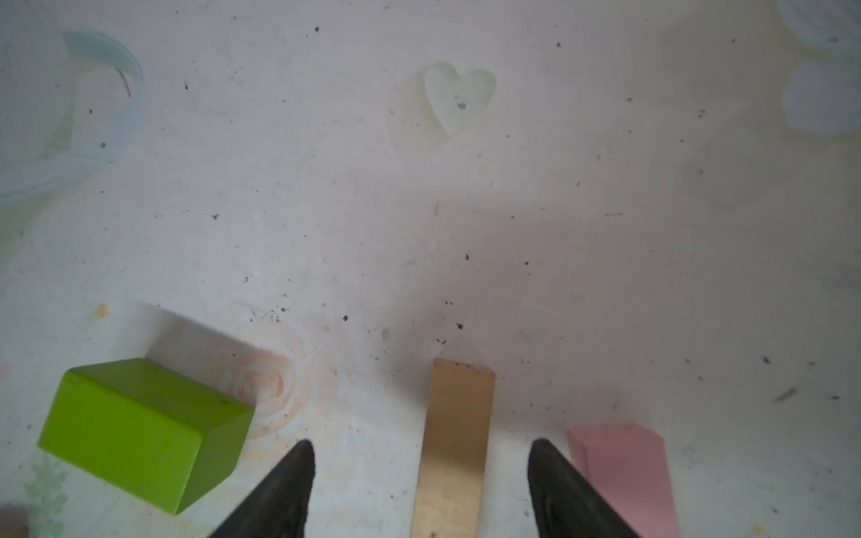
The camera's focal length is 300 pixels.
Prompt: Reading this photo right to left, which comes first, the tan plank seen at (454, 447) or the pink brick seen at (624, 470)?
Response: The pink brick.

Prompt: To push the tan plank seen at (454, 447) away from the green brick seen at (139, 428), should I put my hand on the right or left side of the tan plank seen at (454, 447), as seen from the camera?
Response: Left.

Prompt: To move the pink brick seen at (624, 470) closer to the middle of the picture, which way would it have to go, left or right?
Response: Left.

